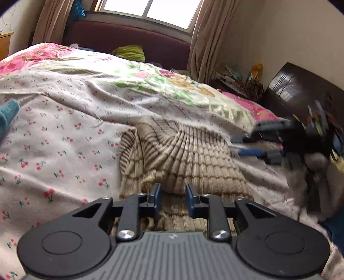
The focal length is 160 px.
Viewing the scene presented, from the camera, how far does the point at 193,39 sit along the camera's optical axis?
161.7 cm

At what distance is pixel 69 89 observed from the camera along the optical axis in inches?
12.42

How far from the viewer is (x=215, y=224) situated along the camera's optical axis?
0.068 meters

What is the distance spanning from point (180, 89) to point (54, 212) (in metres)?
0.642

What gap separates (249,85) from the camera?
137.1 cm

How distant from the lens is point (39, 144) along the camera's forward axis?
17.2 centimetres

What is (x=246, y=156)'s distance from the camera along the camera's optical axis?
0.404 meters

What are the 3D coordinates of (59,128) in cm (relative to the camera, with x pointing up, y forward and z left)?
(3.6, 22.1, 19.3)

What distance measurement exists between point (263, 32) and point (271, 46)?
28.0 centimetres

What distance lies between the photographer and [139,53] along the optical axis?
5.039ft

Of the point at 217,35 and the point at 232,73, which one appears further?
the point at 232,73

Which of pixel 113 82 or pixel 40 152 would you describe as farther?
pixel 113 82

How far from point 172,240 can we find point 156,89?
1.690 ft

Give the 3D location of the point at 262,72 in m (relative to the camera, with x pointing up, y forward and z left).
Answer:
(0.880, 1.472, -1.017)

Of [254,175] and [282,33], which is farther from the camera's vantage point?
[282,33]

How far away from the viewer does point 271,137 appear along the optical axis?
0.740ft

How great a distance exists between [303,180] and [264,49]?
1.930m
